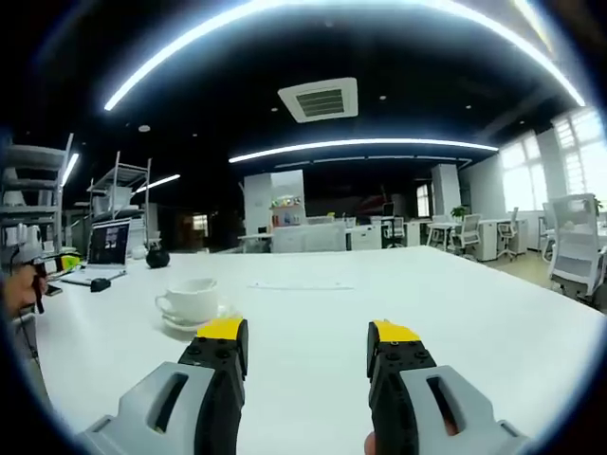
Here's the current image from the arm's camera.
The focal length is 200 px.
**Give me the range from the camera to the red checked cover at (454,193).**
No red checked cover in this image

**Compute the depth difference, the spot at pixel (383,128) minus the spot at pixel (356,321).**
2.827 m

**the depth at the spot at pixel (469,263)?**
0.499 m

